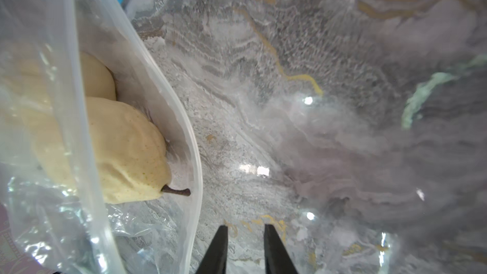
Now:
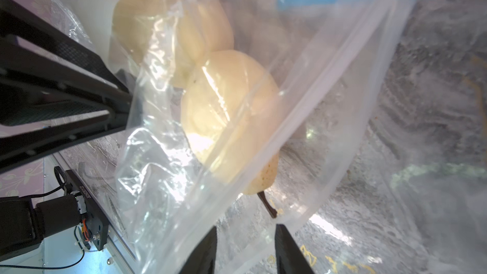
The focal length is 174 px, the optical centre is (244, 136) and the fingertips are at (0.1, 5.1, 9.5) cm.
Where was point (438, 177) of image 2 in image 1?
[263, 107]
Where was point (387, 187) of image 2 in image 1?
[241, 136]
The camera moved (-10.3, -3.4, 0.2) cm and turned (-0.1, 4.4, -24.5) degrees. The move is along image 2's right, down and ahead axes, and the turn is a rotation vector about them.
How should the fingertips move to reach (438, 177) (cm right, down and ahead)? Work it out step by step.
In image 1: (263, 107)
Lens distortion: small
Corrected for the turn = (263, 107) rotated by (0.1, -4.4, 24.5) degrees = (260, 115)
Shift in x = 260 - 438 = -178 px
Pixels from centre = 260 - 244 = 16 px
Depth = (focal length · move right - pixels from centre · move ahead) / shift = (174 · (-10.3) - 16 · 0.2) / (-178) = (-1792.2 - 3.2) / (-178) = -1795.4 / (-178) = 10.1 cm
Right of the camera ≈ 11.4 cm
Down from the camera ≈ 2.2 cm
From the fingertips = (right, down, depth) - fingertips = (11.4, 2.2, 10.1) - (0.1, 5.1, 9.5) = (11.3, -2.9, 0.6) cm
Between the fingers? no
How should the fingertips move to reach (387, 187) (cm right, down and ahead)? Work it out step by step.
In image 1: (241, 136)
Lens distortion: small
Corrected for the turn = (241, 136) rotated by (0.1, -4.4, 24.5) degrees = (228, 132)
Shift in x = 228 - 387 = -159 px
Pixels from centre = 228 - 244 = -16 px
Depth = (focal length · move right - pixels from centre · move ahead) / shift = (174 · (-10.3) - (-16) · 0.2) / (-159) = (-1792.2 - (-3.2)) / (-159) = -1789 / (-159) = 11.3 cm
Right of the camera ≈ 9.4 cm
Down from the camera ≈ 3.1 cm
From the fingertips = (right, down, depth) - fingertips = (9.4, 3.1, 11.3) - (0.1, 5.1, 9.5) = (9.3, -2.0, 1.8) cm
Between the fingers? no
